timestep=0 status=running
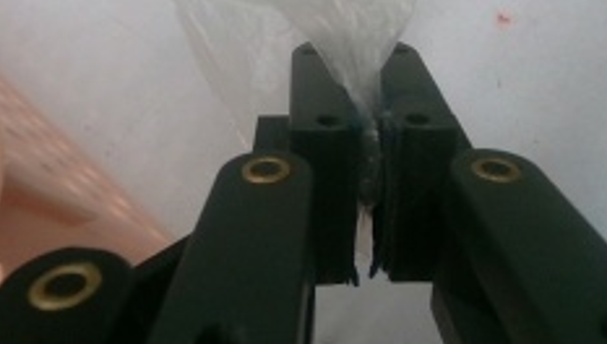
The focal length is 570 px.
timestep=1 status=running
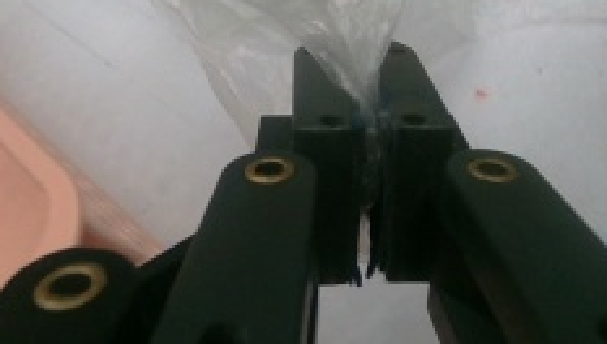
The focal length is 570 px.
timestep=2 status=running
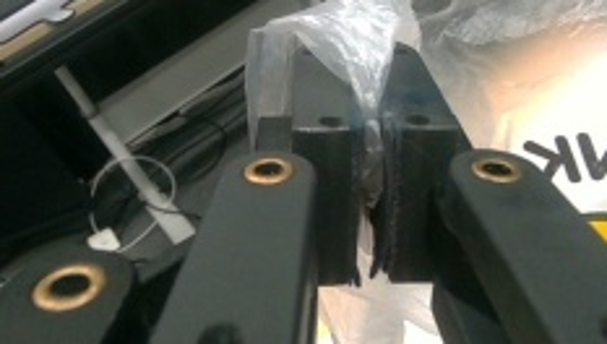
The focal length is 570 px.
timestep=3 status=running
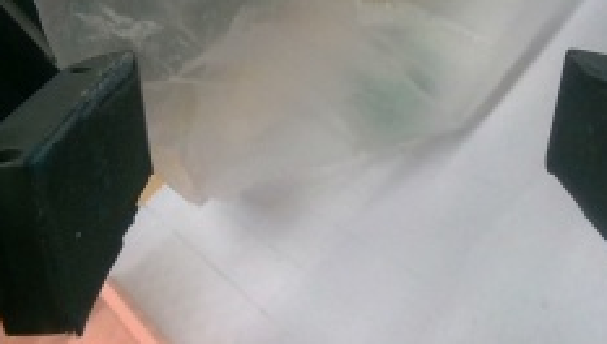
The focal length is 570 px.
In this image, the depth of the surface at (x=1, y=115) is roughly 62.4 inches.
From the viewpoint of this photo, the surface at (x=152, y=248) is 14.7 inches away.
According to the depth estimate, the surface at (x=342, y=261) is 11.8 inches from the camera.
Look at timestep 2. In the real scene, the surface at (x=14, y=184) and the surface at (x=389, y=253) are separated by 67.4 inches, point to point.
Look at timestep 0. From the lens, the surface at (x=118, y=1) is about 8.2 inches away.
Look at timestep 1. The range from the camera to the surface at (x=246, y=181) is 3.1 inches.
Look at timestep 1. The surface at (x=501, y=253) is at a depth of 2.5 inches.
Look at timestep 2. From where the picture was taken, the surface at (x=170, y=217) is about 64.5 inches away.
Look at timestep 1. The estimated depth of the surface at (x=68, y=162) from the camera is 9.5 inches.
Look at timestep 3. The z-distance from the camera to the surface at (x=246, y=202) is 14.3 inches.
